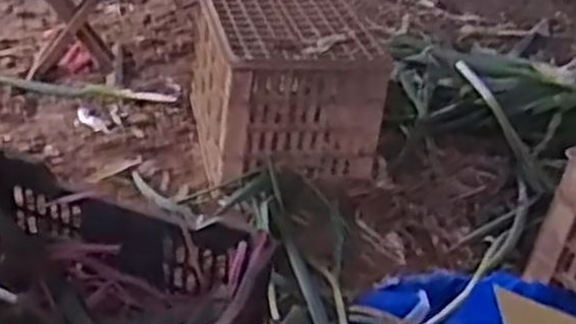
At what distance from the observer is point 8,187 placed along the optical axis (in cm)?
109.4

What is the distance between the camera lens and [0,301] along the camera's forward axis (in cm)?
92.3

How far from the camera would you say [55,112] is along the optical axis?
1786 mm

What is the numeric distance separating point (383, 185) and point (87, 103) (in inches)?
28.25

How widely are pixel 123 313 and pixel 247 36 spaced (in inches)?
26.64

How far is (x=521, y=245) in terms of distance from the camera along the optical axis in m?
1.614

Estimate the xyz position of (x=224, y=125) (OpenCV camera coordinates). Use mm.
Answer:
(-124, -71, 1520)

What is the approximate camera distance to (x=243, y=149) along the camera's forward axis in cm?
154.5

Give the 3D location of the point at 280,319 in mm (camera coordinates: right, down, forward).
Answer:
(-13, 256, 1274)

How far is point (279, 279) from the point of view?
1.349 metres

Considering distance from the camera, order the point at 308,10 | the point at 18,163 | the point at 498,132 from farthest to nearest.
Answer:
the point at 498,132
the point at 308,10
the point at 18,163

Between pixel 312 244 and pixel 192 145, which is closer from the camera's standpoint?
pixel 312 244

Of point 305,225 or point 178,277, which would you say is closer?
point 178,277

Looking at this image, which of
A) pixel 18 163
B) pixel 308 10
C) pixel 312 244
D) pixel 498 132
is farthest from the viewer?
pixel 498 132

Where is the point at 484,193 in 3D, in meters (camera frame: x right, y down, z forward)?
(0.439, 0.071, 1.784)

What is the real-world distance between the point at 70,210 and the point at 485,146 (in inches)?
44.31

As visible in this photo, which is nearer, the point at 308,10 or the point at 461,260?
the point at 461,260

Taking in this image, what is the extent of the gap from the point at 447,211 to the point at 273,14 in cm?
56.5

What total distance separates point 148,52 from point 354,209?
870mm

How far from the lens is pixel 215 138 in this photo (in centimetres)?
156.1

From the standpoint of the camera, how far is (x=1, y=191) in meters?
1.100

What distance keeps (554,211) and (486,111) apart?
2.095 feet

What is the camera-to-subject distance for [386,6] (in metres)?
2.712
